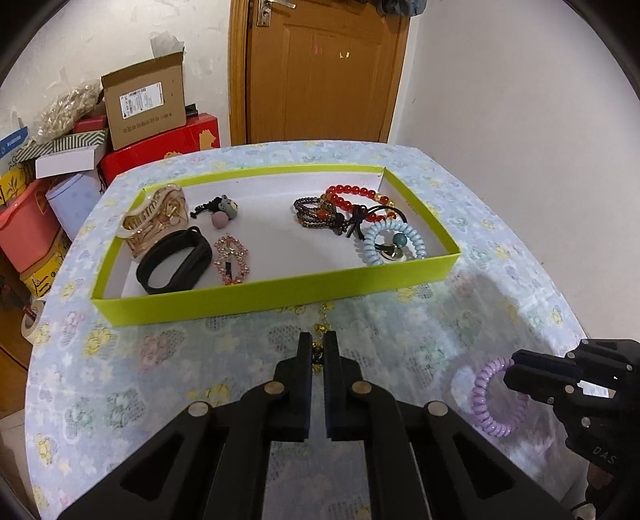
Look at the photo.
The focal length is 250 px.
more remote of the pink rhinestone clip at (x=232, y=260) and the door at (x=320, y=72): the door
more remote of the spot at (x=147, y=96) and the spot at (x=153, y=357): the spot at (x=147, y=96)
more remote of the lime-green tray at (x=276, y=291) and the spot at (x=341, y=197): the spot at (x=341, y=197)
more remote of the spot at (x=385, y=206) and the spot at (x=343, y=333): the spot at (x=385, y=206)
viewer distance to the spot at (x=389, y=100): 103.8 cm
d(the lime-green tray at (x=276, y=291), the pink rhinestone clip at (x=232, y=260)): 6.1 cm
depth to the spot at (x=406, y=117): 113.8 cm
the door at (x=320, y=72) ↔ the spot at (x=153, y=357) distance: 109.1 cm
